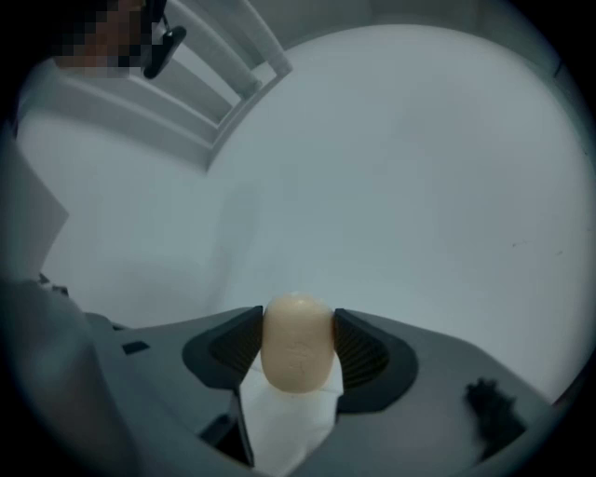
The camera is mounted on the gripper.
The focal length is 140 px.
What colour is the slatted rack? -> The slatted rack is white.
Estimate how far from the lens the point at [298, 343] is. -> 8.0 cm
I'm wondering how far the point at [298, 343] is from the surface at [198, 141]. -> 92.6 cm
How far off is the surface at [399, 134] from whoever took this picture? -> 25.0 cm
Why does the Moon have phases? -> As the Moon orbits Earth, we see different amounts of its sunlit half.
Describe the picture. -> A gripper holds a smooth, pale cream rounded object above a plain white surface, with a white slatted rack at the upper left.
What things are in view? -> Gripper jaws, pale rounded object, white surface, white slatted rack
